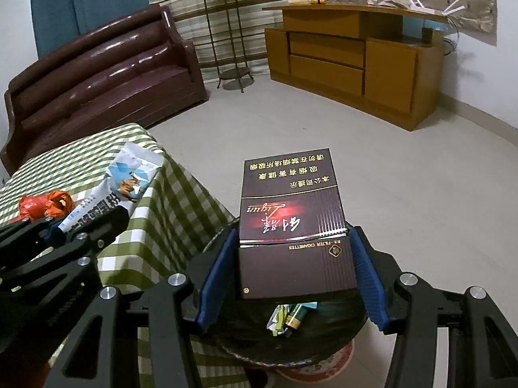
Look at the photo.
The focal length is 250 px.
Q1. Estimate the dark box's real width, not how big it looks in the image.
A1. The dark box: about 1.9 inches.

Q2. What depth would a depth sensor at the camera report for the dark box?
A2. Approximately 4.1 inches.

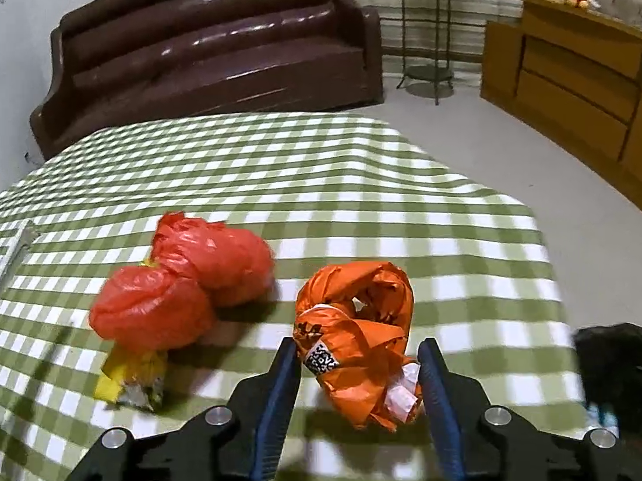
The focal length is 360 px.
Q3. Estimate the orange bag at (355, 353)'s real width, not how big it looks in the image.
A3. The orange bag at (355, 353): about 1.3 inches.

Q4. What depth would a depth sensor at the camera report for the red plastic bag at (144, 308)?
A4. Approximately 4.8 inches.

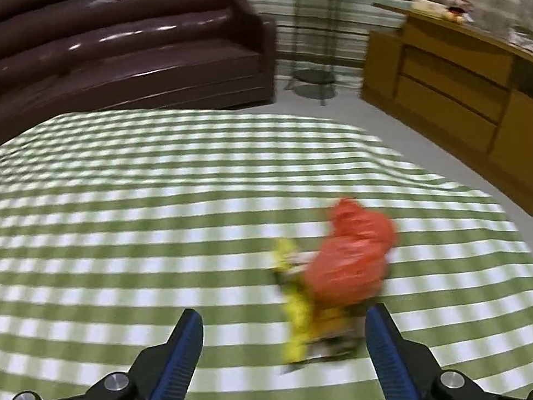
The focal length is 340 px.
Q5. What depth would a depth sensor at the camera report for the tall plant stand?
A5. Approximately 78.5 inches.

